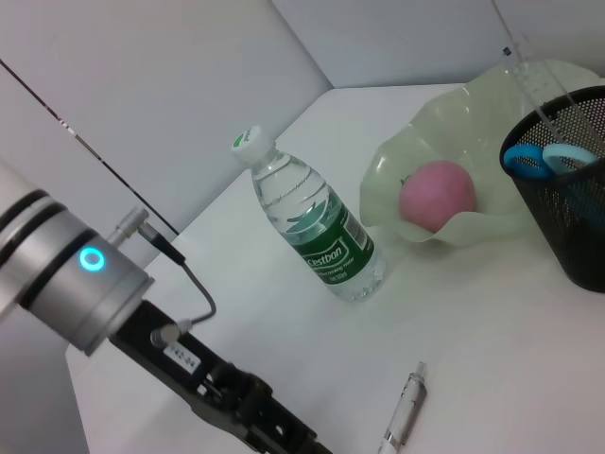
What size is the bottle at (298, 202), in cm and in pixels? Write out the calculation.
Physical span ≈ 18.1 cm
Edges: (239, 136), (376, 289)
Span in the image = √((376 - 239)² + (289 - 136)²) = 205 px
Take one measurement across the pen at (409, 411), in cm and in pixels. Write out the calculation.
Physical span ≈ 1.6 cm
Edges: (396, 406), (418, 415)
Span in the image = √((418 - 396)² + (415 - 406)²) = 24 px
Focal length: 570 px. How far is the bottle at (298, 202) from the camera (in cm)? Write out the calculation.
Depth = focal length × physical span / span in the image = 570 × 18.1 / 205 = 50.3 cm
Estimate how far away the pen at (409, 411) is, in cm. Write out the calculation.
Depth = focal length × physical span / span in the image = 570 × 1.6 / 24 = 38.0 cm
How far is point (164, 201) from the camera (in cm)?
93.1
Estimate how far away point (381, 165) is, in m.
0.57
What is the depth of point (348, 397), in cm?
44.1
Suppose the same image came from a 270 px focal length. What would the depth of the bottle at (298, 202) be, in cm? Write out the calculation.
Depth = focal length × physical span / span in the image = 270 × 18.1 / 205 = 23.8 cm
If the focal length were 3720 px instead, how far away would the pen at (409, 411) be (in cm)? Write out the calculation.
Depth = focal length × physical span / span in the image = 3720 × 1.6 / 24 = 248.0 cm
